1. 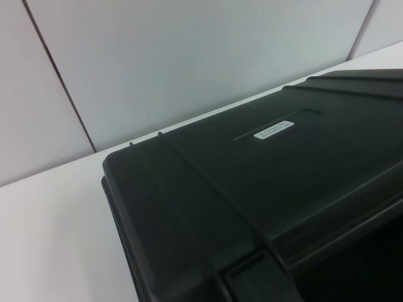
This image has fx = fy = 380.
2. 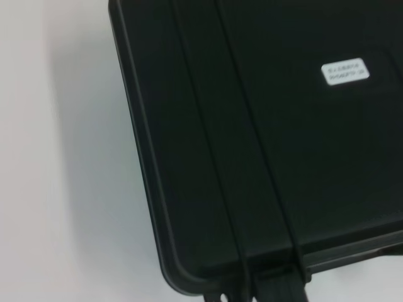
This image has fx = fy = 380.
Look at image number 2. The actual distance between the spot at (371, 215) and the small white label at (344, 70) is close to 0.090 m.
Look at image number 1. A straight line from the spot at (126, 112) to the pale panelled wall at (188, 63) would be 0.089 m long.
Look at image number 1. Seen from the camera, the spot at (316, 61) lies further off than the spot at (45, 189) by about 0.132 m.
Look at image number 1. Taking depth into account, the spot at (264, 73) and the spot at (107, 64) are 0.224 m apart.
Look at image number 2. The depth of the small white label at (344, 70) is 0.232 m.
